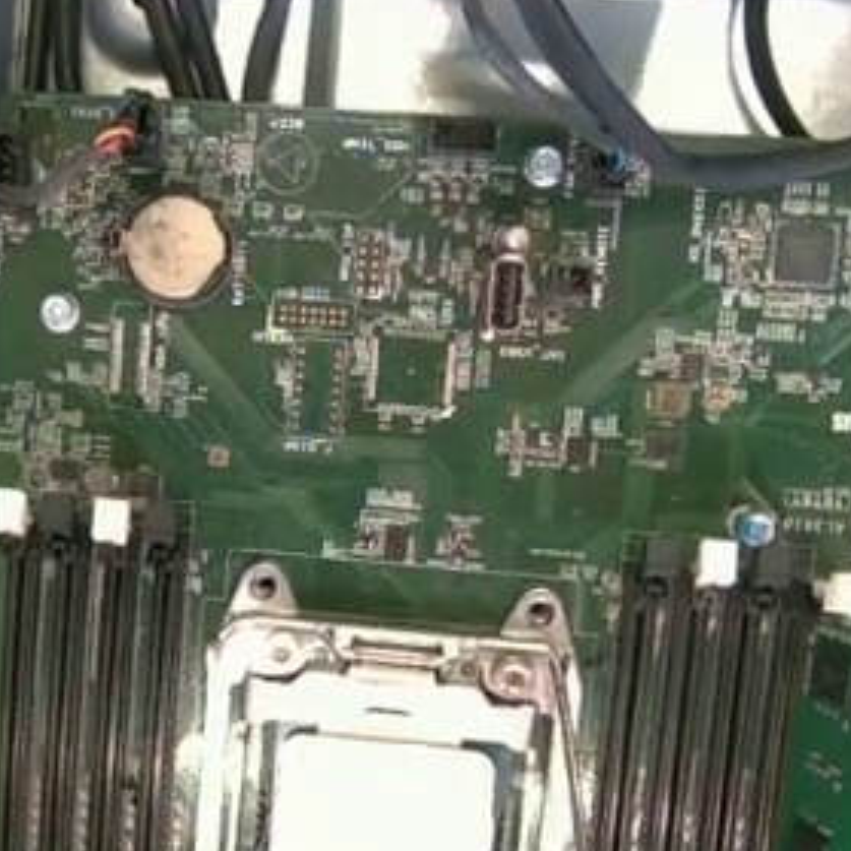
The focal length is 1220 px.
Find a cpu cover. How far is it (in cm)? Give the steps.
Pixel: (388, 669)
Edges: (197, 797), (580, 831)
Size in the image = √((580 - 197)² + (831 - 797)²) = 385 px
True size ≈ 7.8 cm
Depth = focal length · true size / size in the image = 1220 · 7.8 / 385 = 24.7 cm
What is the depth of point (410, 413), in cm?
24.3
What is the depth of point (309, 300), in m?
0.243
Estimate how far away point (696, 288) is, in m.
0.236
